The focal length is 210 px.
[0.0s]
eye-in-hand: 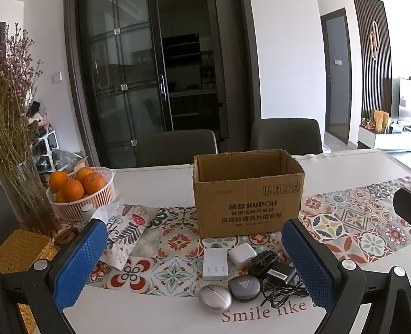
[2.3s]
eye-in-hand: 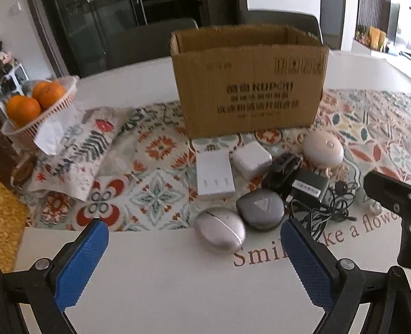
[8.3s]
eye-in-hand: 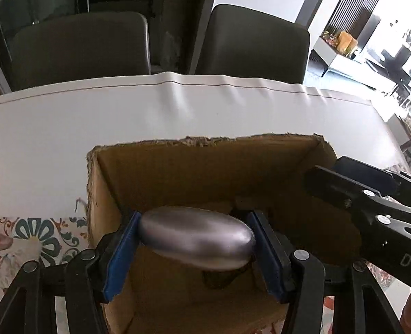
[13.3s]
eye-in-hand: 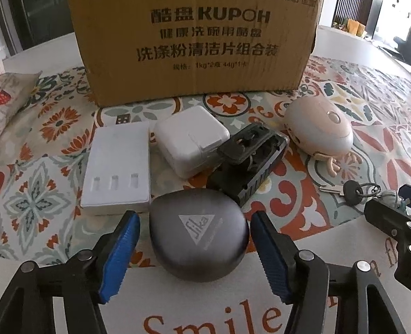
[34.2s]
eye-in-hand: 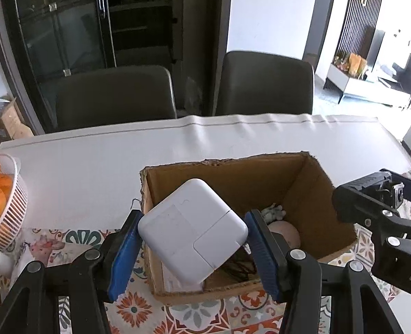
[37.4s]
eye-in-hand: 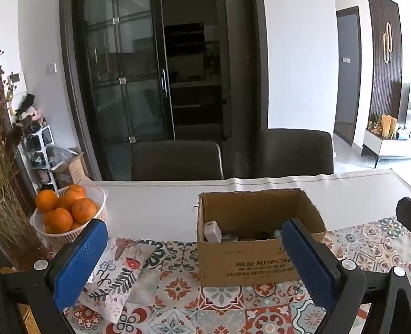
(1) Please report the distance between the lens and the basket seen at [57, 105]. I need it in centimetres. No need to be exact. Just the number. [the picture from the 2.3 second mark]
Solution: 38
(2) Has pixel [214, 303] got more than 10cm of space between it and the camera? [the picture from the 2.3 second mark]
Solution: Yes
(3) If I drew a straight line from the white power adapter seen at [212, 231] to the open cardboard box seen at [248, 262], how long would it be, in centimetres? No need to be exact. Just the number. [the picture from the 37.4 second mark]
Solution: 12
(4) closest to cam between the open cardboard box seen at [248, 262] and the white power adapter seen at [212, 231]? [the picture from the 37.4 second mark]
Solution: open cardboard box
